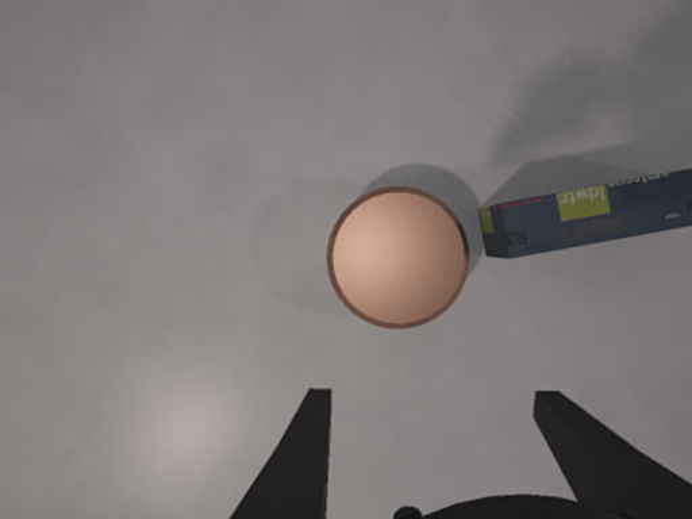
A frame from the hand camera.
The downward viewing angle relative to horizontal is 88°.
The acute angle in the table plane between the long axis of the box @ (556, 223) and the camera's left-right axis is 10°.
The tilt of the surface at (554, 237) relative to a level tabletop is 0°.
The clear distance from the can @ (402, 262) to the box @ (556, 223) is 1.6 centimetres.
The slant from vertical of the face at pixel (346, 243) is 90°.
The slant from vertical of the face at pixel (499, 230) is 1°.
